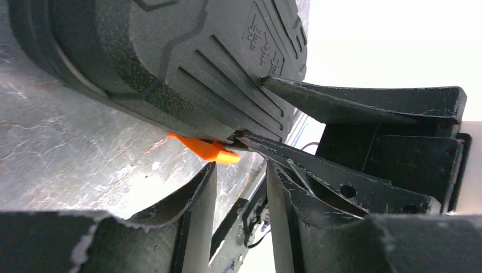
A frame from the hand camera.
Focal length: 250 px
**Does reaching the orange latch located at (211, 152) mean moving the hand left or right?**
left

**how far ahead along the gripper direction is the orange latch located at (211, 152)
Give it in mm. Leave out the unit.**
18

